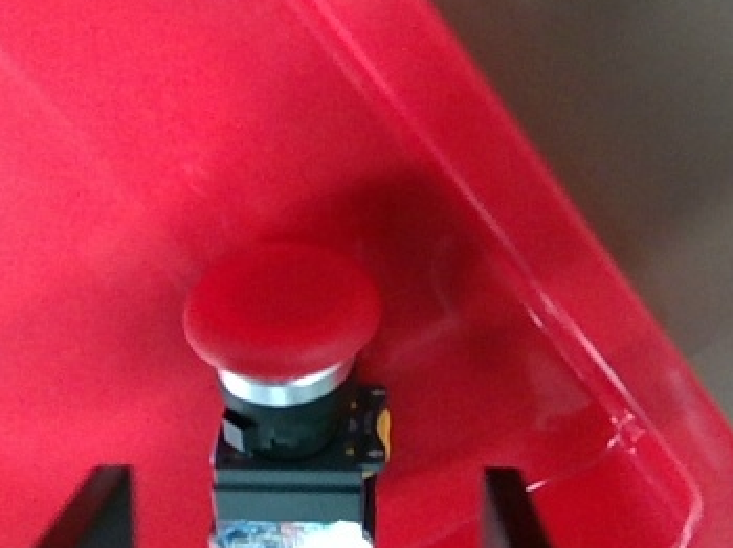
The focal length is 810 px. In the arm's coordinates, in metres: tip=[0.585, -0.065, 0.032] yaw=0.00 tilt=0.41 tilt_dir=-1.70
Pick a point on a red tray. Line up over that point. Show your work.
Red tray: pixel (51, 30)
Spot straight below the gripper: (310, 480)
Gap right in the image ~ -0.049 m
Gap up in the image ~ 0.088 m
Image right, in the arm's axes = (cos(yaw), sin(yaw)) = (cos(0.00), sin(0.00)) = (1.000, 0.000)
Image up, in the arm's axes = (-sin(yaw), cos(yaw)) = (0.000, 1.000)
Move = gap right * image right + gap up * image up = -0.049 * (1.000, 0.000) + 0.088 * (0.000, 1.000) = (-0.049, 0.088) m
Goal = tip + move = (0.585, -0.065) + (-0.049, 0.088) = (0.536, 0.023) m
Length of the move = sqrt((-0.049)**2 + 0.088**2) = 0.101 m
Already lined up (within 0.02 m)? 0.101 >= 0.02, so no
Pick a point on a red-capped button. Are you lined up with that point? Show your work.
Red-capped button: pixel (283, 310)
Spot straight below the gripper: (310, 480)
Gap right in the image ~ -0.004 m
Gap up in the image ~ 0.038 m
Image right, in the arm's axes = (cos(yaw), sin(yaw)) = (cos(0.00), sin(0.00)) = (1.000, 0.000)
Image up, in the arm's axes = (-sin(yaw), cos(yaw)) = (0.000, 1.000)
Move = gap right * image right + gap up * image up = -0.004 * (1.000, 0.000) + 0.038 * (0.000, 1.000) = (-0.004, 0.038) m
Goal = tip + move = (0.585, -0.065) + (-0.004, 0.038) = (0.581, -0.027) m
Length of the move = sqrt((-0.004)**2 + 0.038**2) = 0.038 m
Lined up (within 0.02 m)? 0.038 >= 0.02, so no
